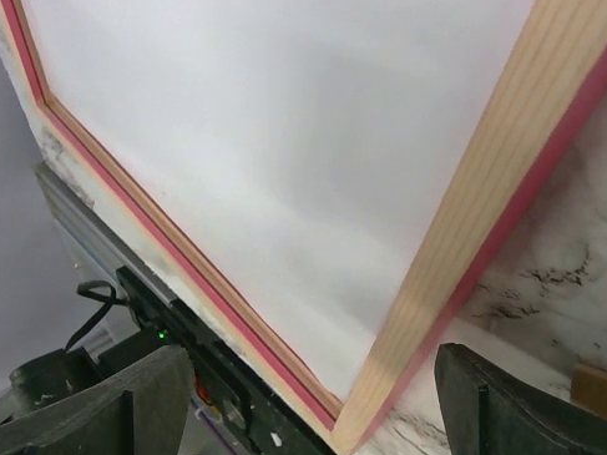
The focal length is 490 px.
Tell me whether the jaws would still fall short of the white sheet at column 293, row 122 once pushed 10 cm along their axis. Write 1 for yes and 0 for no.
0
